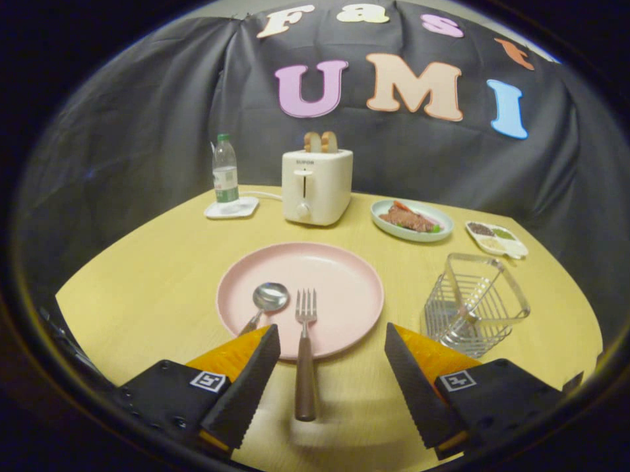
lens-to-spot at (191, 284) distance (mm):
293
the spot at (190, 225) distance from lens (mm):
489
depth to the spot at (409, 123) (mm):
622
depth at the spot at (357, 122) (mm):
681
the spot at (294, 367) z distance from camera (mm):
177
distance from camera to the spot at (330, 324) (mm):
228
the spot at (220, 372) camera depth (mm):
76
